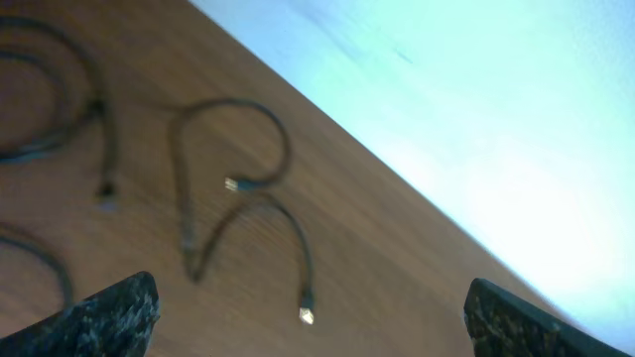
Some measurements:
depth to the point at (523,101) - 38.3 centimetres
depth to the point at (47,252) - 30.9 centimetres
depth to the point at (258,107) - 47.9 centimetres
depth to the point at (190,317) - 34.8 centimetres
